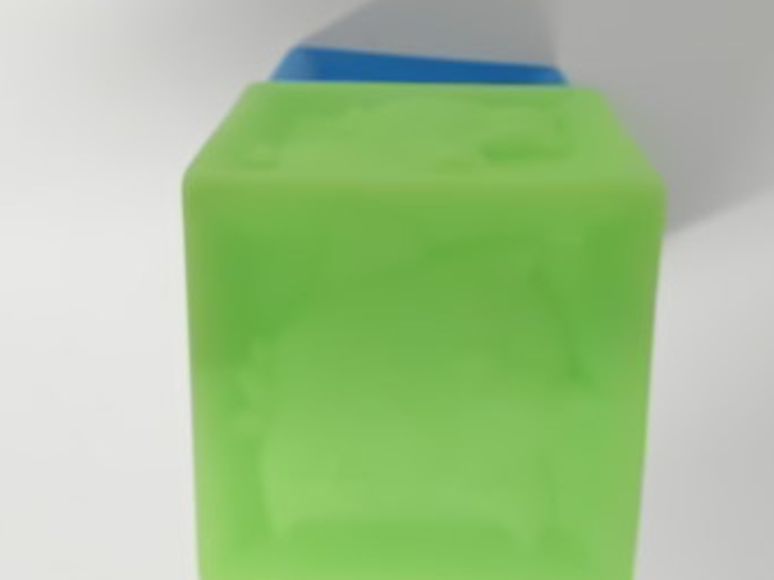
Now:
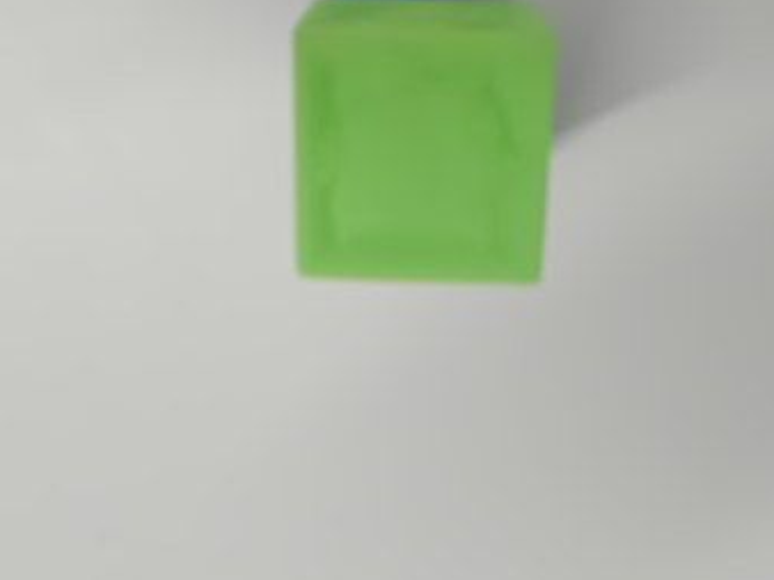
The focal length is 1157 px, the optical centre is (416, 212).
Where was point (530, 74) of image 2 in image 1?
[616, 247]
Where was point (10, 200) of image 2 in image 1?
out of view
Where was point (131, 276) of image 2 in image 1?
[8, 449]
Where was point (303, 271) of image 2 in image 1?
[212, 575]
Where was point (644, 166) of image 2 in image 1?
[739, 301]
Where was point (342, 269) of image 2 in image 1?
[280, 573]
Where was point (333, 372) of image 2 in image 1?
hidden
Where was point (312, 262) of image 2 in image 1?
[227, 562]
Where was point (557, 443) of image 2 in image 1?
out of view
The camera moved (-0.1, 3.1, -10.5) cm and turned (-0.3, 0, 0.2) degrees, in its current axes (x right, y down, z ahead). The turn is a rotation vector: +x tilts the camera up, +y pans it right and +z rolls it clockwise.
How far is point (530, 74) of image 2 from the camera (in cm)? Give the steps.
In image 1: (616, 247)
Lens distortion: small
Corrected for the turn = (616, 247) rotated by (0.3, 0, -0.2) degrees = (616, 240)
Disparity in y = 240 - 74 = 166 px
Pixels from centre = 240 - 212 = 28 px
Depth = (focal length × move down - pixels from centre × move ahead) / disparity = (1157 × 3.1 - 28 × (-10.5)) / 166 = (3586.7 - (-294)) / 166 = 3880.7 / 166 = 23.4 cm
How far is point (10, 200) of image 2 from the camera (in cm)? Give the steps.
In image 1: out of view, so can't triangulate
Depth ≈ 35.4 cm
